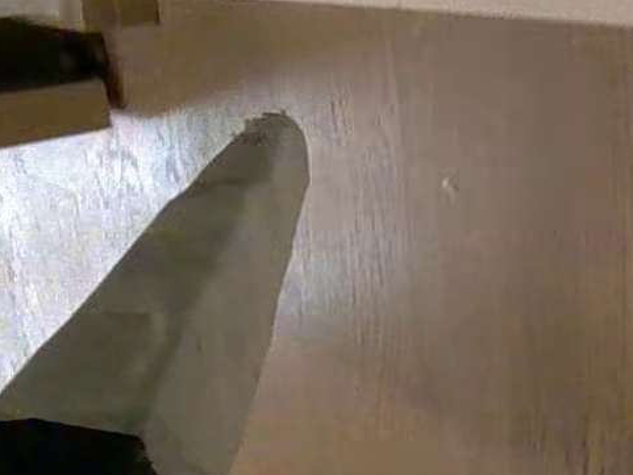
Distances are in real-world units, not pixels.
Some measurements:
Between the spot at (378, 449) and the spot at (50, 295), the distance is 0.627 m.
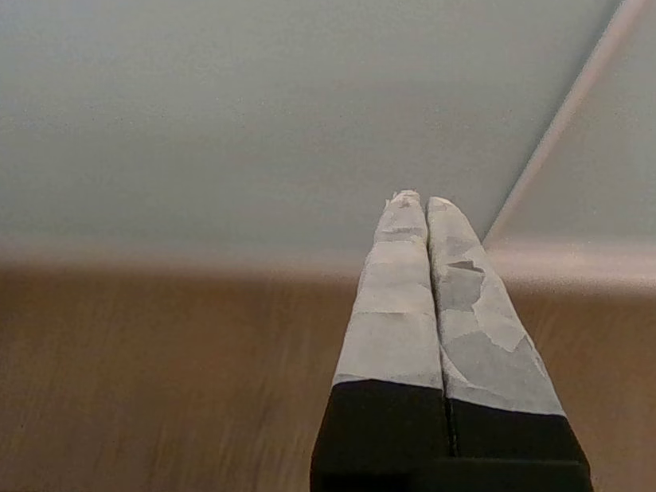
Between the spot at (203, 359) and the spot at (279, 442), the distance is 0.171 m.
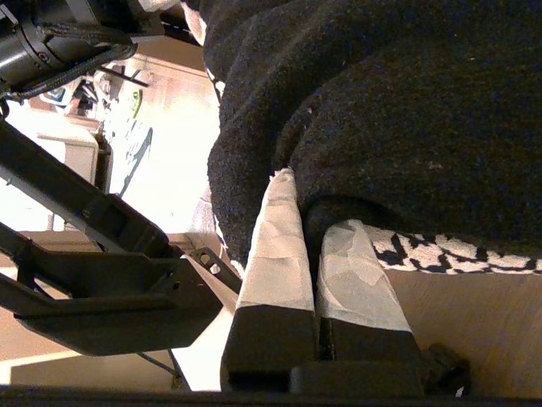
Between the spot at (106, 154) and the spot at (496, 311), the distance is 3.993 m.
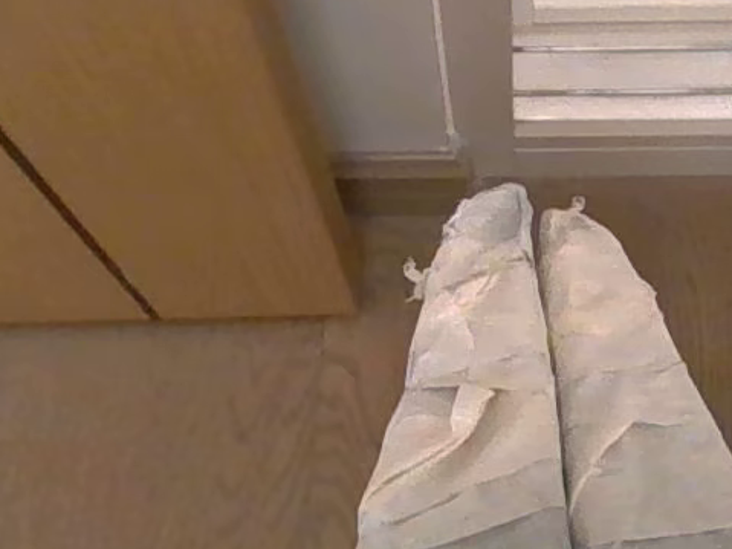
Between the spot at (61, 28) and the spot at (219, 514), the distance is 0.400 m.
